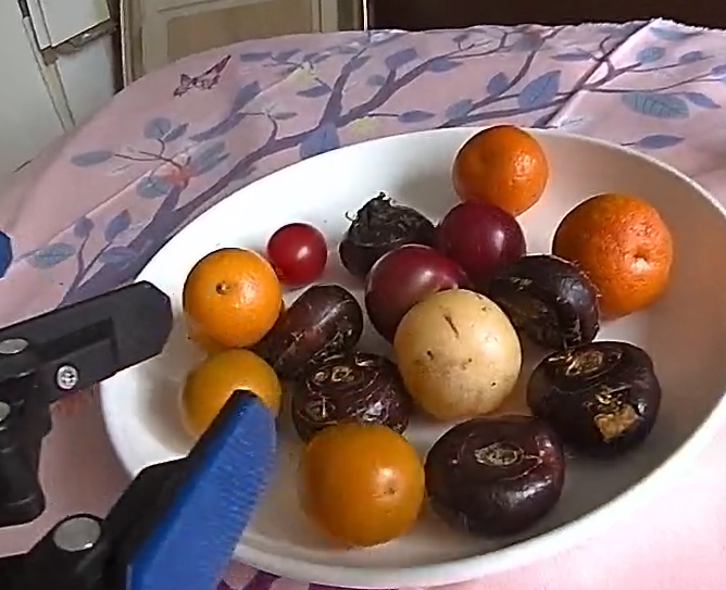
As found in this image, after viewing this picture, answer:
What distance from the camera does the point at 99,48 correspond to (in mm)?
1438

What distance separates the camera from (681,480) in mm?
192

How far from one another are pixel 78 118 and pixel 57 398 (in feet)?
4.924

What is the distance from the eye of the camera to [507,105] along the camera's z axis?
42.3 centimetres

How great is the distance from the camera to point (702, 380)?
0.192m

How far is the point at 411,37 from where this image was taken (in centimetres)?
57.2

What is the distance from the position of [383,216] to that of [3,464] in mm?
215

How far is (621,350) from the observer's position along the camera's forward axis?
204 mm

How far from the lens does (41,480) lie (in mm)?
259

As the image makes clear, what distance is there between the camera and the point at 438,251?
0.250 m

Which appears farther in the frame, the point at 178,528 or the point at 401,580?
the point at 401,580

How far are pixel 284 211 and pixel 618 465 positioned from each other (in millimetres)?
219

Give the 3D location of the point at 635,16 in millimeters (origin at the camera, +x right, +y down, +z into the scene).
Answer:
(436, -457, 964)

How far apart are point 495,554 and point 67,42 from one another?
5.017 feet

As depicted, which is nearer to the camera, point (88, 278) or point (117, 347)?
point (117, 347)

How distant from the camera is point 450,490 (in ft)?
0.603

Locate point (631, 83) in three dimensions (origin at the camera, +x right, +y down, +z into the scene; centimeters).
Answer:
(18.0, -14.4, 41.2)

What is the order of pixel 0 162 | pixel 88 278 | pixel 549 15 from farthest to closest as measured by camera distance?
pixel 0 162 → pixel 549 15 → pixel 88 278

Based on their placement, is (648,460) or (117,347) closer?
(117,347)

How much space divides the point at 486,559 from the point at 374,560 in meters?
0.042

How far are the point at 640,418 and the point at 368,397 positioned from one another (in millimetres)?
86

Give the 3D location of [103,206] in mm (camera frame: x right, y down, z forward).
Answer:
(-185, -56, 445)

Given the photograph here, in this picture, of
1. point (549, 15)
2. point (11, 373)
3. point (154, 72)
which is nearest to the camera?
point (11, 373)
